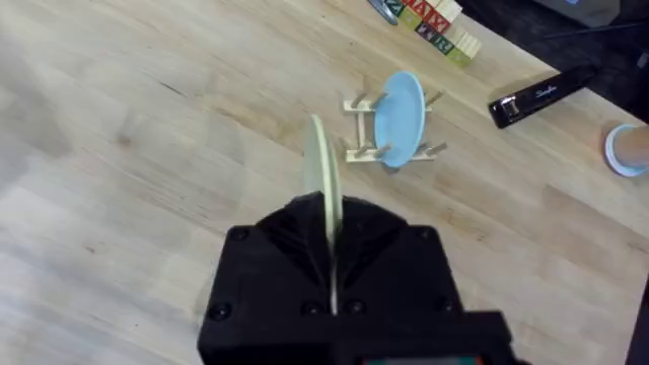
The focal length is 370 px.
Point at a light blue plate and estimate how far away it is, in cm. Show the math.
Position in the image: (400, 118)
Edge pixels: (393, 166), (406, 72)
Size in the image = √((406 − 393)² + (166 − 72)²) = 95 px
Physical size ≈ 11.1 cm
Depth = focal length × physical size / size in the image = 370 × 11.1 / 95 = 43.2 cm
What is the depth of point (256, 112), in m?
0.480
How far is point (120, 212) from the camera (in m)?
0.431
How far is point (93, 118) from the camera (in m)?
0.440
